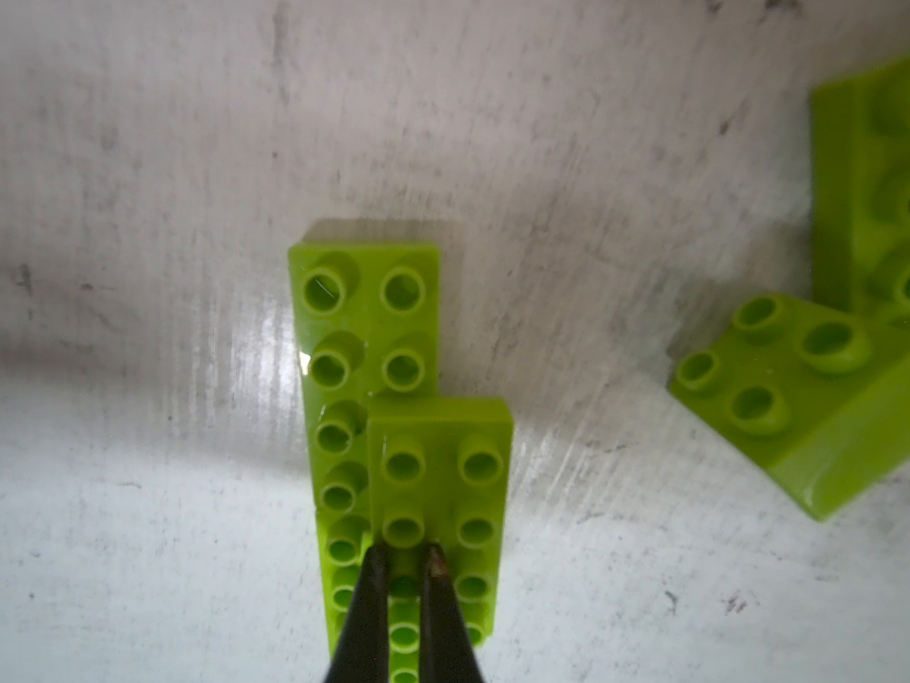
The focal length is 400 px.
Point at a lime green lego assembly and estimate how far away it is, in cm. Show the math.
Location: (409, 454)
Opposite edges: (310, 470), (510, 450)
Size in the image = √((510 - 310)² + (470 - 450)²) = 201 px
True size ≈ 4.9 cm
Depth = focal length · true size / size in the image = 400 · 4.9 / 201 = 9.8 cm
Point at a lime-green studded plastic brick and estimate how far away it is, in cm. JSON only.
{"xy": [827, 392], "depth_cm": 7.5}
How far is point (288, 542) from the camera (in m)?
0.121
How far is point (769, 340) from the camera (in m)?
0.088
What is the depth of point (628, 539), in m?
0.125
